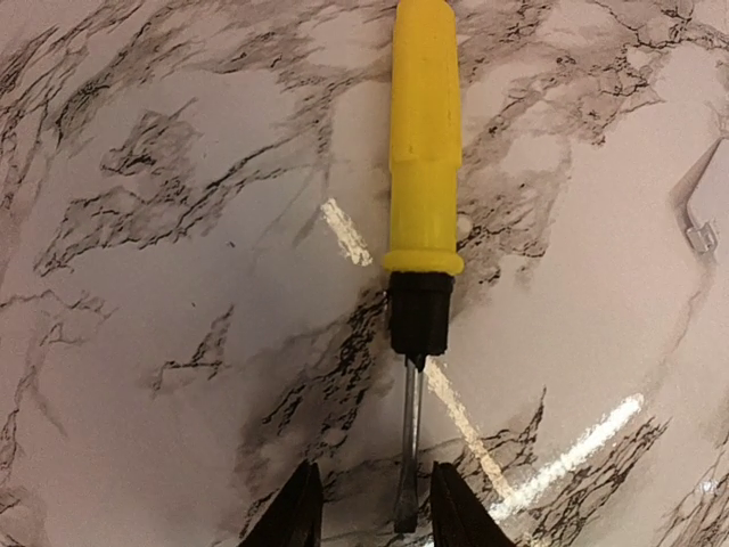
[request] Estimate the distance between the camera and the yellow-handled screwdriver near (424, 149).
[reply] 9 centimeters.
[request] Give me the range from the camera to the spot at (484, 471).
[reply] 10 centimeters.
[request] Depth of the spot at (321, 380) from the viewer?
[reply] 10 centimeters.
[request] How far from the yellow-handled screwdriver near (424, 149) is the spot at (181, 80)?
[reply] 8 centimeters.
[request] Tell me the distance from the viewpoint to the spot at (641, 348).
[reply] 10 centimeters.
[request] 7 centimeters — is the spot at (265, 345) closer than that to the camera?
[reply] No.
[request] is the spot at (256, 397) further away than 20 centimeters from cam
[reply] No.
